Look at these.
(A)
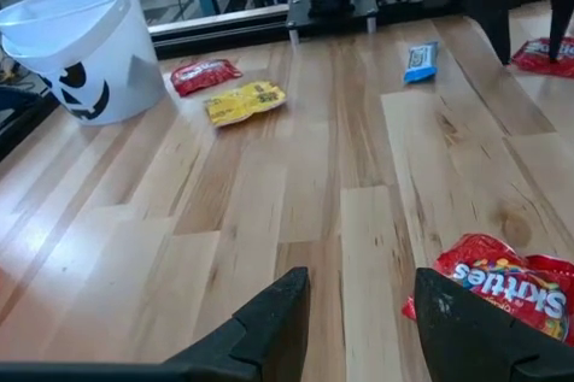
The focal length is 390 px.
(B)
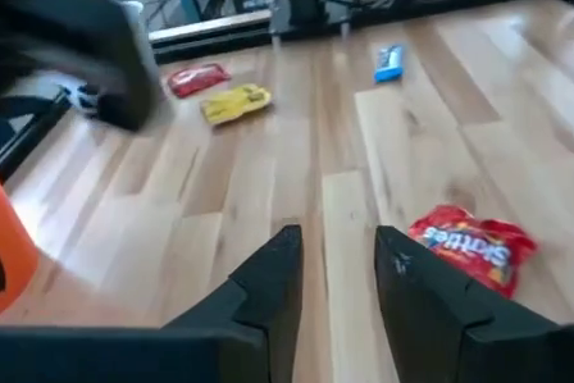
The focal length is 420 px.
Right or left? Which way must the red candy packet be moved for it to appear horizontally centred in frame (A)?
left
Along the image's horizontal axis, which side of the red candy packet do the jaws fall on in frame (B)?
left
